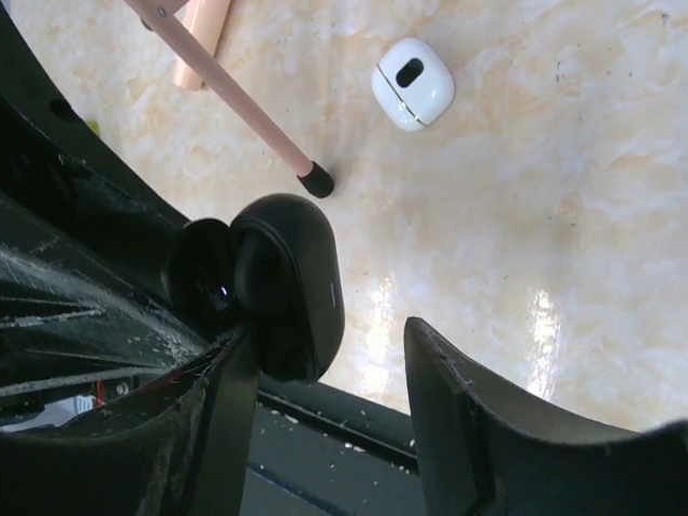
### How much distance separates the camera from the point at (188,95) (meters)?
Its depth is about 0.438m.

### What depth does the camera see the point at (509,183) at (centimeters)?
27.4cm from the camera.

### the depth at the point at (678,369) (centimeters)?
Approximately 23.1cm.

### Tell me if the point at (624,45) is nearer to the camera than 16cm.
No

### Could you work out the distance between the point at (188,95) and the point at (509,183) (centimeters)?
About 31.4cm, straight-line.

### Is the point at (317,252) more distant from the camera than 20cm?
No

